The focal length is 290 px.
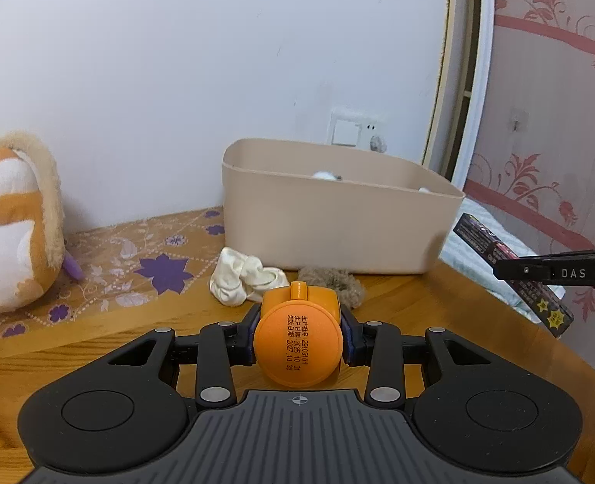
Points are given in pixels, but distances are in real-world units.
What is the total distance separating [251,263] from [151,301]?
112 mm

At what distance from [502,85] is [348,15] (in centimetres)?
46.1

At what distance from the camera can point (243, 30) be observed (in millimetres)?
351

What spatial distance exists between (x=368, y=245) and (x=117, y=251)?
311 mm

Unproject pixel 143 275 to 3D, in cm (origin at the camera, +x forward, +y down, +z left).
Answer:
(28.9, 3.7, 17.3)

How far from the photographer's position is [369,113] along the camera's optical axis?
57.9 cm

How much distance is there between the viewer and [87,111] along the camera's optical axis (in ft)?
0.933

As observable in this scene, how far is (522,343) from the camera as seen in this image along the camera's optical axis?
0.823 feet

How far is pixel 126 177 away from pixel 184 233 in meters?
0.128

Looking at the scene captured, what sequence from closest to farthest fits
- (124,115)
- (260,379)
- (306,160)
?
(260,379)
(124,115)
(306,160)

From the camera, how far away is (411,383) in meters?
0.200

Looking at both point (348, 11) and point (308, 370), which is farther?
point (348, 11)

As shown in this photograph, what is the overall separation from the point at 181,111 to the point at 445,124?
2.440ft

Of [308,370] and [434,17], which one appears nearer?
[308,370]

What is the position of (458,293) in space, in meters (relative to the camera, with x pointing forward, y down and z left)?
(0.334, 0.068, -0.213)

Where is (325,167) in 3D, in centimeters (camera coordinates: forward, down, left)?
(46.2, -12.3, -4.6)

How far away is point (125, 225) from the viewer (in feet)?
1.231

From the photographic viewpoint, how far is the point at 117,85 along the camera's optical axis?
11.56 inches

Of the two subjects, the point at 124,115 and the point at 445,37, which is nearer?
the point at 124,115

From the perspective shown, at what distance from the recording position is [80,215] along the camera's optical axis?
341 mm

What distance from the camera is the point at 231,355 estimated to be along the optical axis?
0.098m

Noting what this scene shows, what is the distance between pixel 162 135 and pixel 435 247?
0.407 metres

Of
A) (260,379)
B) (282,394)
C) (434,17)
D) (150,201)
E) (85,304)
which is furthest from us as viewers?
(434,17)
